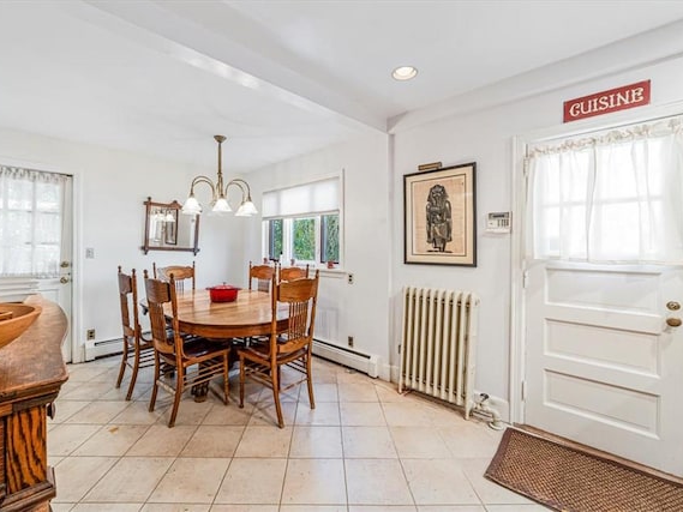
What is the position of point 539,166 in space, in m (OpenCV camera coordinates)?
(1.30, -0.59, 2.21)

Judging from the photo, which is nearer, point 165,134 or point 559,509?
point 559,509

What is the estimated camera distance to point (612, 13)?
169cm

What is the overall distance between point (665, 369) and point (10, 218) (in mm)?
5174

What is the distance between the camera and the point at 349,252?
3.37 meters

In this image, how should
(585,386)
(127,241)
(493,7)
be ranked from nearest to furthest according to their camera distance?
1. (493,7)
2. (585,386)
3. (127,241)

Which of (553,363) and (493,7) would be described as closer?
(493,7)

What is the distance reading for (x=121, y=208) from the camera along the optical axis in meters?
3.65

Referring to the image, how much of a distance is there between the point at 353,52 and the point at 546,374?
241cm

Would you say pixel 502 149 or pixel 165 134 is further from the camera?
pixel 165 134

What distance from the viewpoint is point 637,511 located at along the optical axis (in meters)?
1.63

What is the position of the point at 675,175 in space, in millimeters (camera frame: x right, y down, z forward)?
(1748, -423, 1791)

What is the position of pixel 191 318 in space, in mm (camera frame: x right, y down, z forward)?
(-1075, 445, 2288)

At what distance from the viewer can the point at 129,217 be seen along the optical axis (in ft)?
12.2

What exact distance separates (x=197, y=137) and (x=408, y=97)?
2.06 m

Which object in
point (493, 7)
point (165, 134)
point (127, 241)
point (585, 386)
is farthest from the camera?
point (127, 241)

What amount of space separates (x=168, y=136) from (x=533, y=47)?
3077 millimetres

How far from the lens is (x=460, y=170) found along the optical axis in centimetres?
256

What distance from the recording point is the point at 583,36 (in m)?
1.86

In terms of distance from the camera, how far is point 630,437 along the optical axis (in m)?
1.95

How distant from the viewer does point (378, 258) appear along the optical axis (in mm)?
3111

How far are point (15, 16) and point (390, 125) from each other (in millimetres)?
2483

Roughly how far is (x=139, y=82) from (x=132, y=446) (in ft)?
7.76
